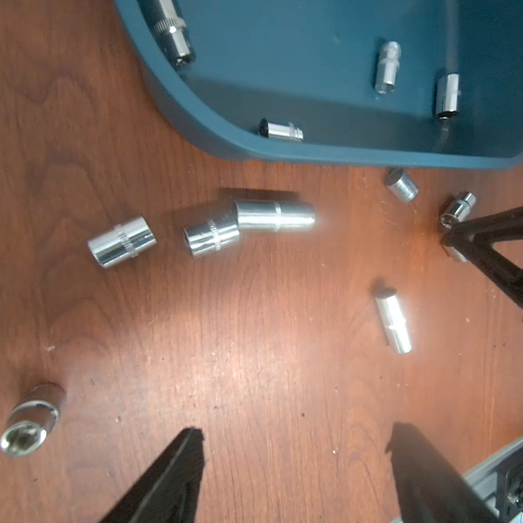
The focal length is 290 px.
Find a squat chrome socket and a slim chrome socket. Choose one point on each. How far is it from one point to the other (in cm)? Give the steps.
Squat chrome socket: pixel (34, 416), depth ≈ 11.5 cm
Slim chrome socket: pixel (130, 238), depth ≈ 13.1 cm
Difference across the image ≈ 7.3 cm
Depth difference = 13.1 - 11.5 = 1.6 cm
Straight-line distance = √(difference across the image² + depth difference²) = √(7.3² + 1.6²) = 7.5 cm
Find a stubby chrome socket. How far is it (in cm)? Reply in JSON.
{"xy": [389, 53], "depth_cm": 19.1}
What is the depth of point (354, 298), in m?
0.22
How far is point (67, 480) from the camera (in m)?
0.14
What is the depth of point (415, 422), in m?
0.27
